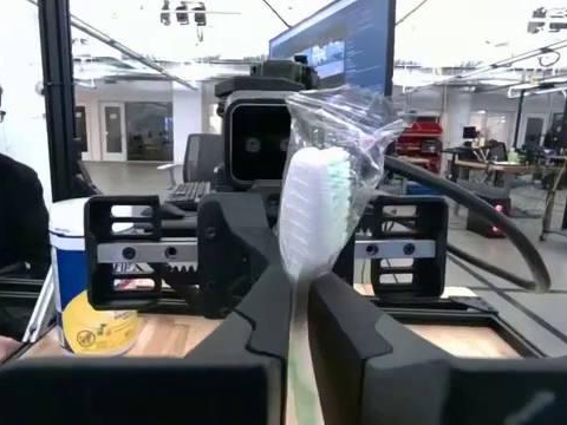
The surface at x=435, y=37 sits 17.6 ft from the camera.
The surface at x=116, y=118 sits 16.8 ft from the camera.
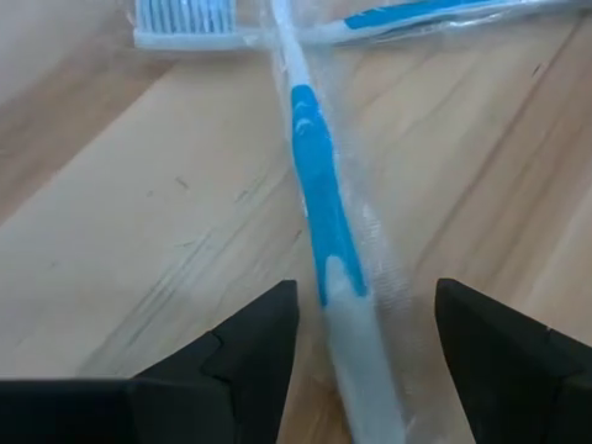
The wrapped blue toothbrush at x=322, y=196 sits 0.4 ft from the camera.
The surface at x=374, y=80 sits 0.4 ft from the camera.
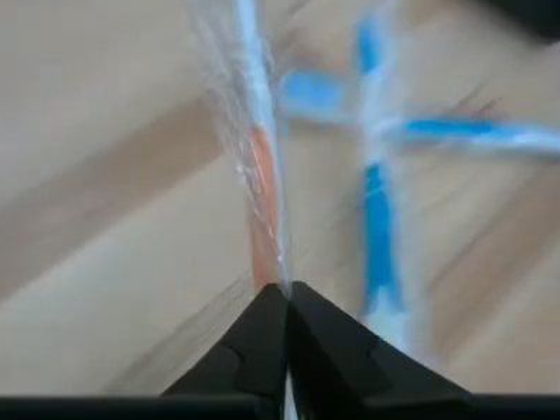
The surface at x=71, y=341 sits 0.5 ft from the camera.
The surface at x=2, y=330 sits 0.5 ft from the camera.
